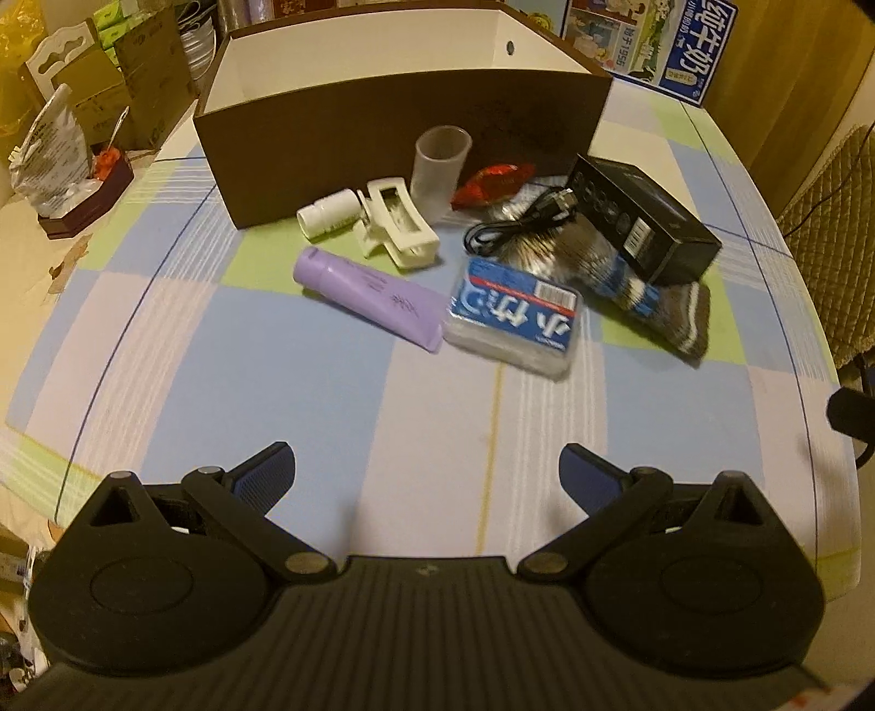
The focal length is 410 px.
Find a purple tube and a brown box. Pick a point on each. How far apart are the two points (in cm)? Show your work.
Purple tube: pixel (371, 295), depth ≈ 26.7 cm
Brown box: pixel (394, 142), depth ≈ 29.0 cm
Gap across the image ≈ 12.7 cm
Depth gap = 29.0 - 26.7 = 2.3 cm
Total distance = √(gap across the image² + depth gap²) = √(12.7² + 2.3²) = 12.9 cm
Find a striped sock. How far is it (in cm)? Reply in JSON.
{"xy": [645, 295], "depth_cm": 25.8}
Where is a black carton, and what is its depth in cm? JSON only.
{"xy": [645, 218], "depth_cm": 25.9}
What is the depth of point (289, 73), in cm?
40.2
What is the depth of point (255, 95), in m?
0.411
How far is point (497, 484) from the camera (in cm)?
22.6
